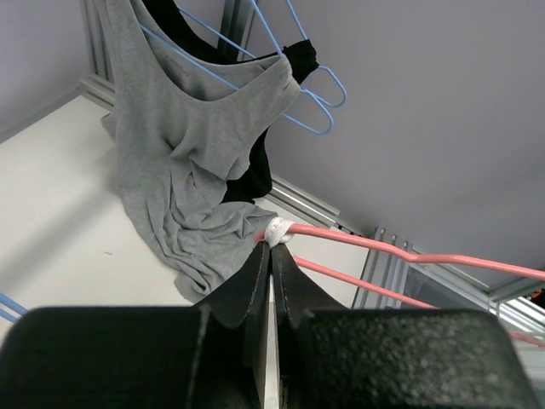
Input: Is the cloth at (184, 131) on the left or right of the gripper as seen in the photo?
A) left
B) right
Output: A) left
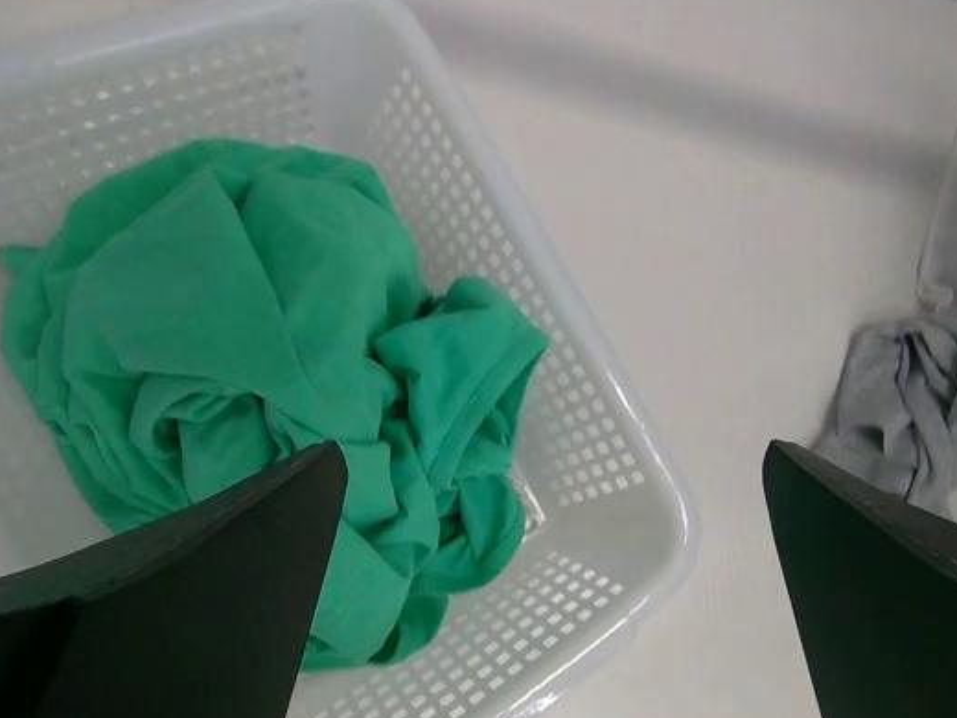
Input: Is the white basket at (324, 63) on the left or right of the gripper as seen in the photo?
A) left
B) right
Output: A) left
